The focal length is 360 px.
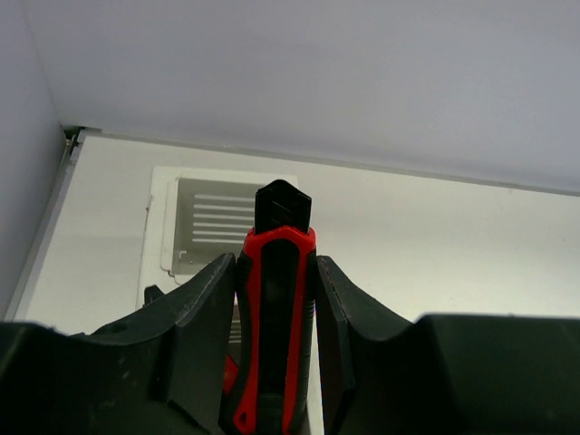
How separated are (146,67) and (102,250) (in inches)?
7.71

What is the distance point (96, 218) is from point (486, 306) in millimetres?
443

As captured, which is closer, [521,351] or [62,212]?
[521,351]

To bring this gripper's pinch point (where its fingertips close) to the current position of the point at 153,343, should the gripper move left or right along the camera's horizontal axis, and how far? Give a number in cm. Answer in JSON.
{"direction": "left", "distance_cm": 1.7}

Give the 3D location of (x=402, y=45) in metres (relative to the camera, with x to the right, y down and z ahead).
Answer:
(0.124, -0.188, 0.373)

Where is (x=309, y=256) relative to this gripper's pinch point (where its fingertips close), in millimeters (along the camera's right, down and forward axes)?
(14, -5, -19)

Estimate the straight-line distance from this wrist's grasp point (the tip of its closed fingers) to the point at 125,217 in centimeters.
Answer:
27.1

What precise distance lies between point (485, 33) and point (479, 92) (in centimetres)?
8.0

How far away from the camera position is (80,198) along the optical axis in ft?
1.196

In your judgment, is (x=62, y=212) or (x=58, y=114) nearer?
(x=62, y=212)

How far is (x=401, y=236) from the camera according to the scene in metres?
0.443

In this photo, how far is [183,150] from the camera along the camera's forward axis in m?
0.438

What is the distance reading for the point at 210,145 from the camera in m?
0.458

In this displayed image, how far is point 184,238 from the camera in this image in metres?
0.309

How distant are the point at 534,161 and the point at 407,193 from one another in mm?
232

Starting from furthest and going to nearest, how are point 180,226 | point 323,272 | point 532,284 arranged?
point 532,284 > point 180,226 > point 323,272

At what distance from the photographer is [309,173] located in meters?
0.466

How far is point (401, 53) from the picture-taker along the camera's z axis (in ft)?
1.246

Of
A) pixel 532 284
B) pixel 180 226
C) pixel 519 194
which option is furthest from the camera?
pixel 519 194

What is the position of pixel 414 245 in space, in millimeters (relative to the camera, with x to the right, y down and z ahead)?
(159, 28, 439)

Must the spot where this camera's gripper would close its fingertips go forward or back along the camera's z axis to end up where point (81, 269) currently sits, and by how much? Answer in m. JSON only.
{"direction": "forward", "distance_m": 0.175}

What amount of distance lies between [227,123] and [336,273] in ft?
1.181

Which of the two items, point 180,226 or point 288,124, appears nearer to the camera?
point 180,226

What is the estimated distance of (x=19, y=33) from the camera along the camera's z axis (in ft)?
1.058

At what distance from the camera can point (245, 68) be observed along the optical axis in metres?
0.381

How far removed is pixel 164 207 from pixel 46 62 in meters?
0.259

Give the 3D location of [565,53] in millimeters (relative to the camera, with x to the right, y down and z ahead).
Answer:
(315, -192, 396)
